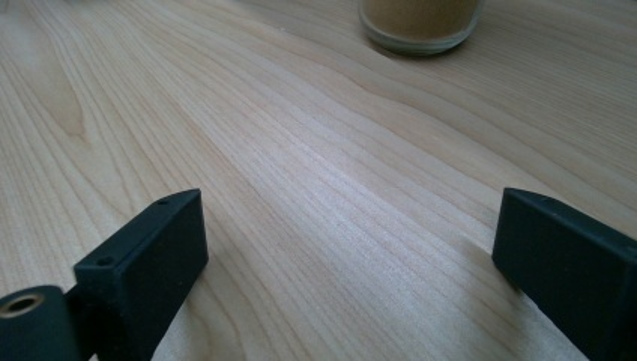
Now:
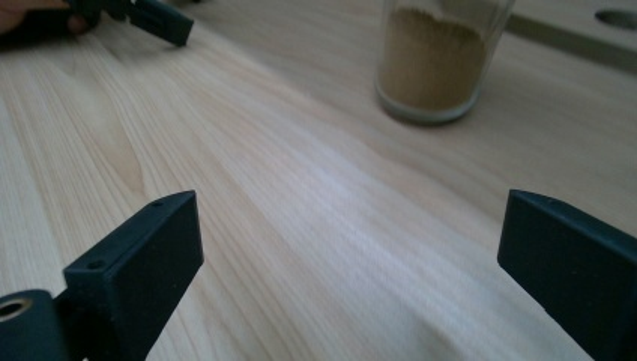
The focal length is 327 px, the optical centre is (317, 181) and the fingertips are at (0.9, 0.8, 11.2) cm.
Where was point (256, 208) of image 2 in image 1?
[219, 151]
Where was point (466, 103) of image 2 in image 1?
[462, 32]
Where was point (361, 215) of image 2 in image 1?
[344, 154]
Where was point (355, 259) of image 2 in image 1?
[339, 205]
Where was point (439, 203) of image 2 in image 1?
[436, 140]
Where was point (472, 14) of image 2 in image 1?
out of view
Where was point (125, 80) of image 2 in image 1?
[68, 18]
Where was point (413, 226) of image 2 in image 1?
[407, 166]
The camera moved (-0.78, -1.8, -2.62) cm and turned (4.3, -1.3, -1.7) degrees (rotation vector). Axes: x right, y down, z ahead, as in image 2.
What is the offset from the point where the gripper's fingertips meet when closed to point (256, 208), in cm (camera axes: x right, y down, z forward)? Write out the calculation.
Match in image 1: (219, 151)
Lens distortion: small
Corrected for the turn = (219, 151) rotated by (-4.3, 1.3, 1.7) degrees = (228, 173)
Parallax in y = 173 - 208 = -35 px
Pixels from centre = 173 - 181 = -8 px
Depth = (focal length * move down - pixels from centre * move ahead) / parallax = (327 * (-1.8) - (-8) * (-2.62)) / (-35) = (-588.6 - 20.96) / (-35) = -609.56 / (-35) = 17.4 cm
Right of the camera = (x - centre x) * depth / focal length = (256 - 317) * 17.4 / 327 = -3.2 cm
Down from the camera = (y - centre y) * depth / focal length = (208 - 181) * 17.4 / 327 = 1.4 cm
Offset = (right, down, depth) - fingertips = (-3.2, 1.4, 17.4) - (0.9, 0.8, 11.2) = (-4.1, 0.6, 6.2) cm
Between the fingers? no
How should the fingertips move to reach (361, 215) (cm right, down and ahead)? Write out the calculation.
Match in image 1: (344, 154)
Lens distortion: small
Corrected for the turn = (344, 154) rotated by (-4.3, 1.3, 1.7) degrees = (352, 179)
Parallax in y = 179 - 215 = -36 px
Pixels from centre = 179 - 181 = -2 px
Depth = (focal length * move down - pixels from centre * move ahead) / parallax = (327 * (-1.8) - (-2) * (-2.62)) / (-36) = (-588.6 - 5.24) / (-36) = -593.84 / (-36) = 16.5 cm
Right of the camera = (x - centre x) * depth / focal length = (361 - 317) * 16.5 / 327 = 2.2 cm
Down from the camera = (y - centre y) * depth / focal length = (215 - 181) * 16.5 / 327 = 1.7 cm
Offset = (right, down, depth) - fingertips = (2.2, 1.7, 16.5) - (0.9, 0.8, 11.2) = (1.3, 0.9, 5.3) cm
Between the fingers? no
